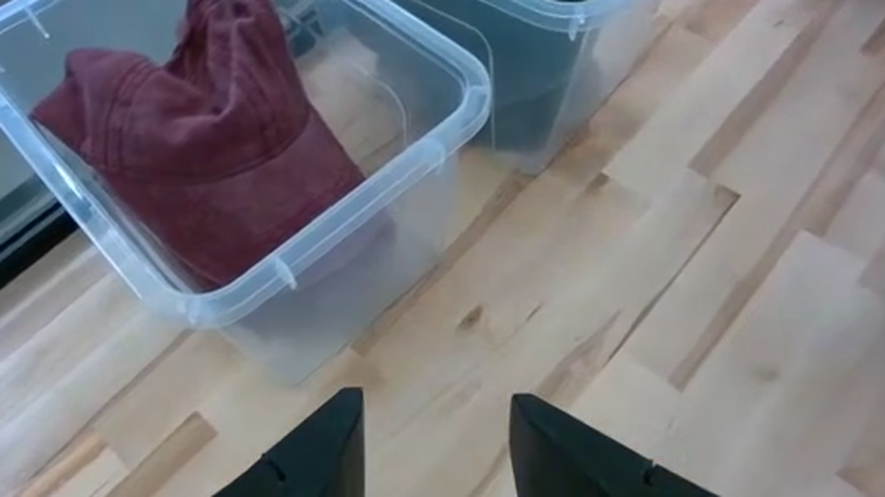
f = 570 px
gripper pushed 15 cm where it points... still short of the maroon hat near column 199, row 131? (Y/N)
Y
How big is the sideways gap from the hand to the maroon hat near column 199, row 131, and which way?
Probably 115 mm left.
